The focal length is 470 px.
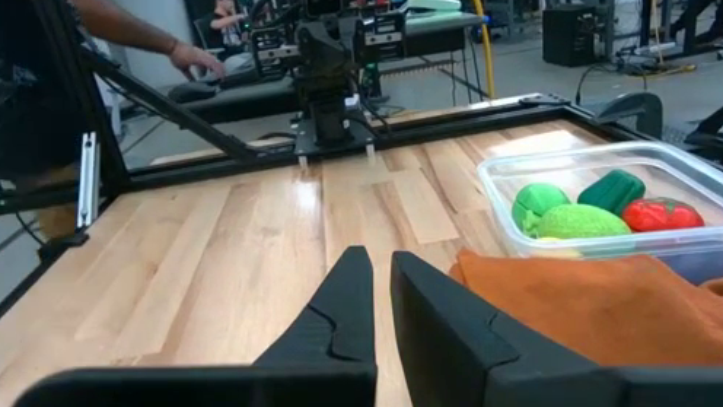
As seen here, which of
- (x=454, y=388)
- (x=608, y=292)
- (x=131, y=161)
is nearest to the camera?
(x=454, y=388)

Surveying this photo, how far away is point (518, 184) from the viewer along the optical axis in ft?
1.532

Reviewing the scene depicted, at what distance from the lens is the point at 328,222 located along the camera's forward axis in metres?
0.549

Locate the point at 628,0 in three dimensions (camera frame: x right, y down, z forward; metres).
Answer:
(2.472, -1.882, 4.493)

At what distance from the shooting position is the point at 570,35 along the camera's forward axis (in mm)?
4503

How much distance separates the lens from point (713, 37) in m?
4.099

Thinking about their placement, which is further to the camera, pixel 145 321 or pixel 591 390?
pixel 145 321

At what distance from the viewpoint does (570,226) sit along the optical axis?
38.7 cm

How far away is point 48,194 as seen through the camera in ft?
2.447

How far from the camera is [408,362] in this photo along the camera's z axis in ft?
0.290

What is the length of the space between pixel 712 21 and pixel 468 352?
5.294m

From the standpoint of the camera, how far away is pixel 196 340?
385 millimetres

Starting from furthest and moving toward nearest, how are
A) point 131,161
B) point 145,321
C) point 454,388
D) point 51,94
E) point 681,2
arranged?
point 681,2 → point 131,161 → point 51,94 → point 145,321 → point 454,388

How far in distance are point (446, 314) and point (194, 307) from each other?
1.309ft

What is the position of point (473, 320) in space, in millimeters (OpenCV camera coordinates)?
(17, 18, 74)

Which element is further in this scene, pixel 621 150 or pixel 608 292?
pixel 621 150

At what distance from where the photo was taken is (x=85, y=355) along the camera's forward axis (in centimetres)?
38.5

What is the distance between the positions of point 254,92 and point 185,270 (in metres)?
0.662

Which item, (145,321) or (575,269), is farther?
(145,321)

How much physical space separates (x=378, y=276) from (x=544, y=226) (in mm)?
347

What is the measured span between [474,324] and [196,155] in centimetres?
84.5

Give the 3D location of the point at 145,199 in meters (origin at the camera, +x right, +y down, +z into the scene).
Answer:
(-0.337, -0.007, 0.713)

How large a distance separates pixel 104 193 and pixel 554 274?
689 millimetres
